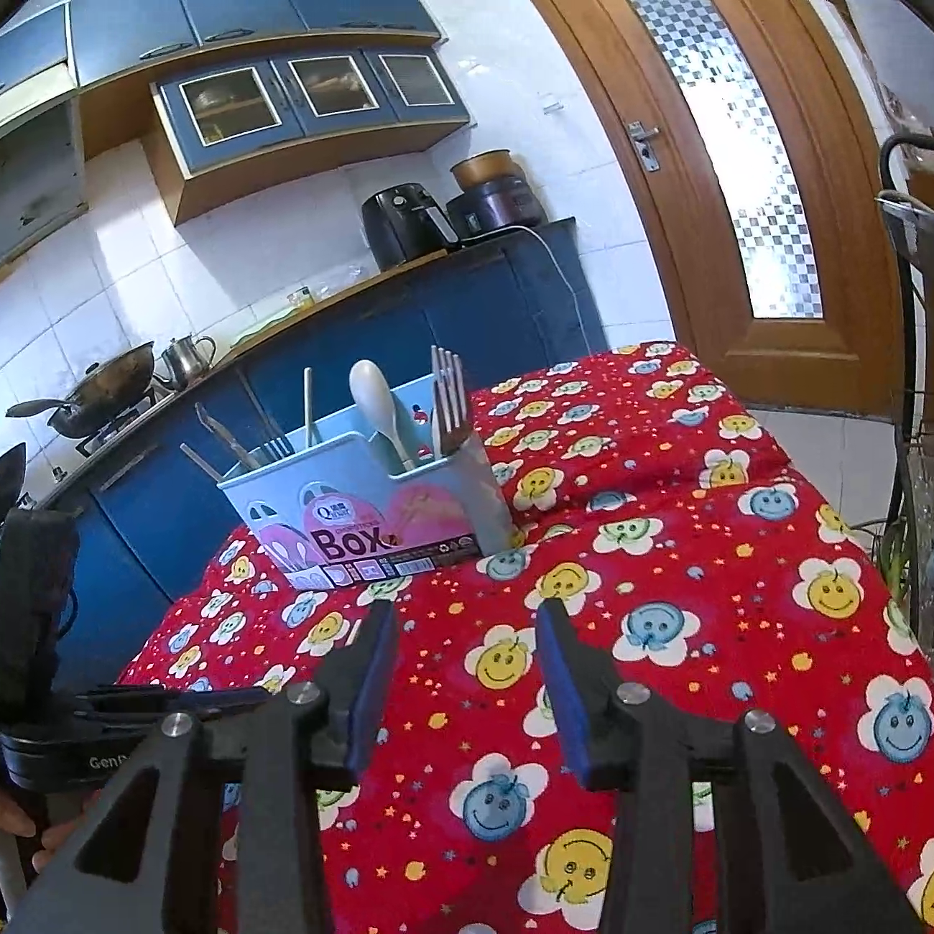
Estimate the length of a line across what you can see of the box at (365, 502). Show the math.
Real size ≈ 12.9 cm
Opposite edges: (330, 414), (396, 577)
Apparent size = √((396 − 330)² + (577 − 414)²) = 176 px
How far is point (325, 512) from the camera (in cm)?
27.8
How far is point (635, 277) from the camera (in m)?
1.321
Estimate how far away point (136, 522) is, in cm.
65.9
